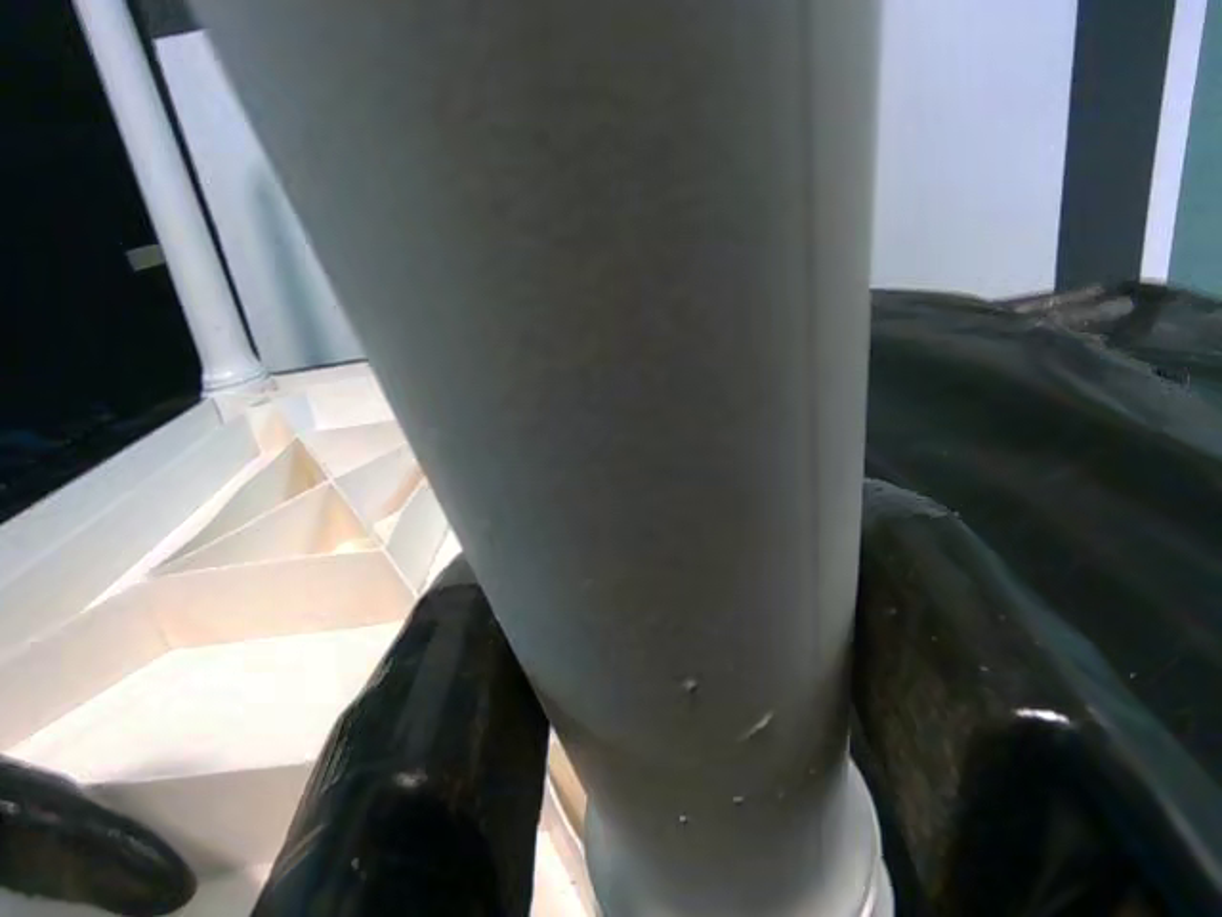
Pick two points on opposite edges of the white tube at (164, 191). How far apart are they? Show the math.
True span: about 3.2 cm
Endpoints: (143, 199), (190, 183)
Span in the image = sqrt((190 - 143)^2 + (199 - 183)^2) = 50 px
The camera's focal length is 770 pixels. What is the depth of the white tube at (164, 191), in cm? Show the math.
Distance = focal length * true span / span in the image = 770 * 3.2 / 50 = 49.3 cm
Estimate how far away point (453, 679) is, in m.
0.062
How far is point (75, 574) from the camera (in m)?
0.340
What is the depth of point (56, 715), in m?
0.277
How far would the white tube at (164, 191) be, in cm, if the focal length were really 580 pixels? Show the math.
Distance = focal length * true span / span in the image = 580 * 3.2 / 50 = 37.1 cm
